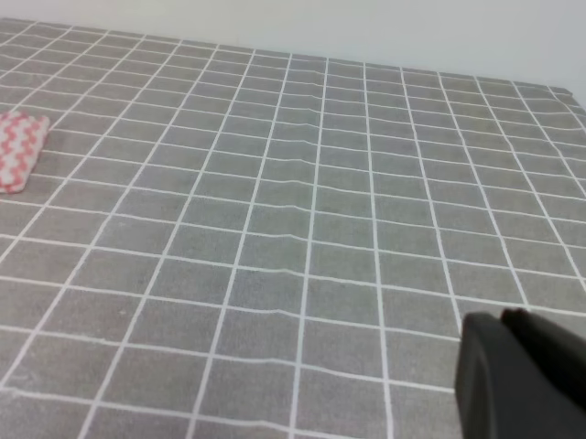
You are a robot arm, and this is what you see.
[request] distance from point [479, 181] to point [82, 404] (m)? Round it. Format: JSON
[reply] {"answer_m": 0.31}
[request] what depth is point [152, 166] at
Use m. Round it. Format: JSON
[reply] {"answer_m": 0.38}
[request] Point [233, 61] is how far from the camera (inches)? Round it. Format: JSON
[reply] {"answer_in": 22}
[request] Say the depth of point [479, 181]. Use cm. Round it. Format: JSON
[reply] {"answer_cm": 41}
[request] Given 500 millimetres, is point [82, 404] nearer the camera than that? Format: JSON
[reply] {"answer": true}
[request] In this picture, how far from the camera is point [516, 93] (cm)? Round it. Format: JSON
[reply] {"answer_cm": 57}
